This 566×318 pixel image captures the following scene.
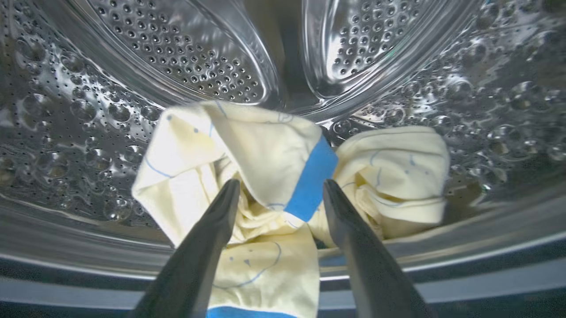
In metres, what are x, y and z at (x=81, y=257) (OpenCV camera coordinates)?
(-0.132, 0.069, 0.137)

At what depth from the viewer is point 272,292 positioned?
0.516ft

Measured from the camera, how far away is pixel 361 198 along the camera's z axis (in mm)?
184

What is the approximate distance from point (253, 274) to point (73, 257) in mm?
120

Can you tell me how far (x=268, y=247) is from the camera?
174mm

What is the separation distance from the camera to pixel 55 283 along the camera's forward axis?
0.393ft

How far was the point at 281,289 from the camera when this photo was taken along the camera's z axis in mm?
159

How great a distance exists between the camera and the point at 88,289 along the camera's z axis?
13.0 cm

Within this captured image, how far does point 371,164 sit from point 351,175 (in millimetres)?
19

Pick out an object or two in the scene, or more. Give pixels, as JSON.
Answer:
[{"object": "cream-yellow clothes", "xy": [248, 145]}, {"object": "steel drum", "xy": [185, 49]}]

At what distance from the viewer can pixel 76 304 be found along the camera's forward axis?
123 millimetres

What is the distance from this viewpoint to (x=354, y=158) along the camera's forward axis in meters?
0.19

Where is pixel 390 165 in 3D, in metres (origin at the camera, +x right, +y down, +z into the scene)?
(0.089, 0.010, 0.179)
